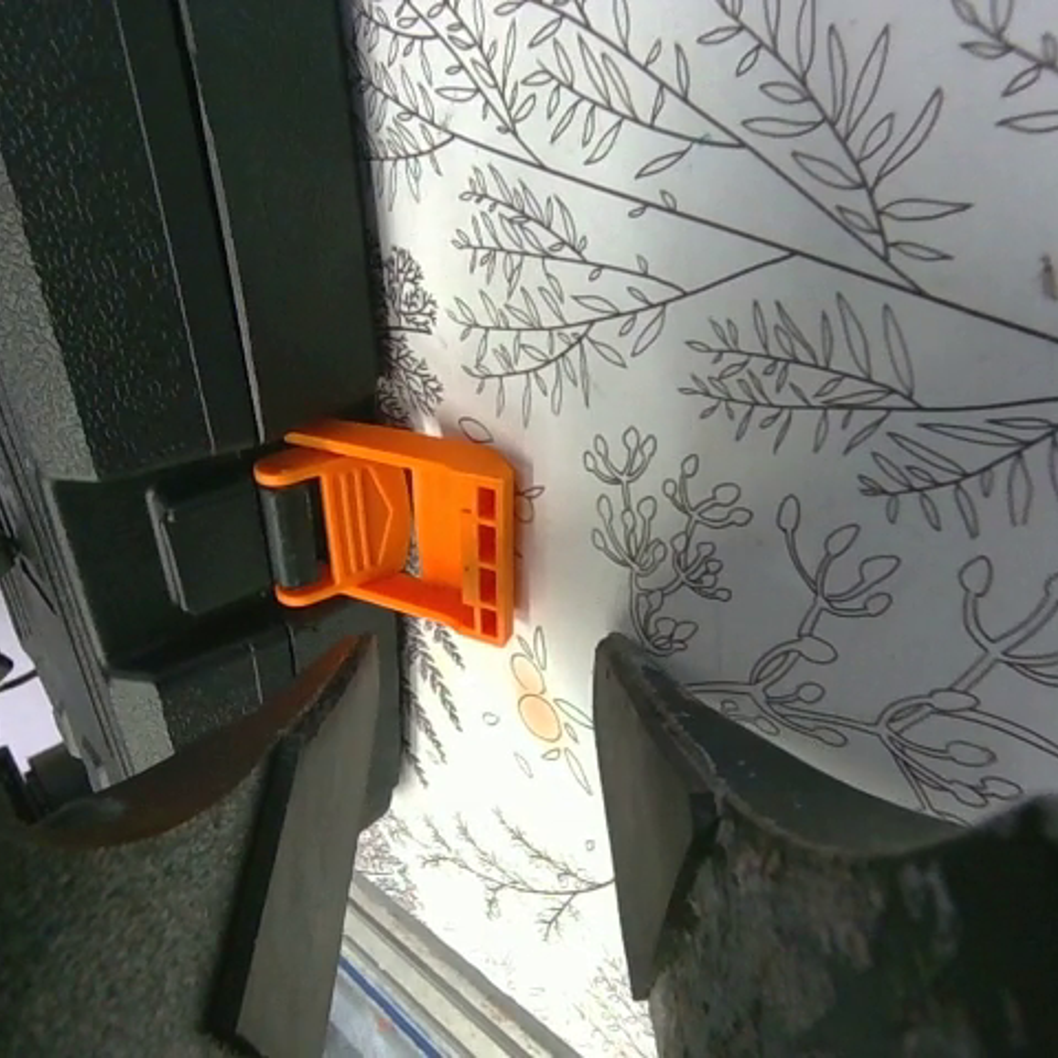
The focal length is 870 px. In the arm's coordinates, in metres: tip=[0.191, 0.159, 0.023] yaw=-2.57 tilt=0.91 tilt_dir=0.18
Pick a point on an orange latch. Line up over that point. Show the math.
Orange latch: pixel (395, 486)
Where the gripper would land: (557, 607)
Offset right in the image ~ -0.036 m
Offset up in the image ~ 0.015 m
Image right, in the arm's axes = (cos(yaw), sin(yaw)) = (cos(-2.57), sin(-2.57)) = (-0.841, -0.541)
Image up, in the arm's axes = (-sin(yaw), cos(yaw)) = (0.541, -0.841)
Move = offset right * image right + offset up * image up = -0.036 * (-0.841, -0.541) + 0.015 * (0.541, -0.841) = (0.038, 0.007) m
New position = tip + move = (0.191, 0.159) + (0.038, 0.007) = (0.229, 0.166) m
Length of the move = sqrt(0.038**2 + 0.007**2) = 0.039 m
Lined up before moving (within 0.02 m)? 0.039 >= 0.02, so no
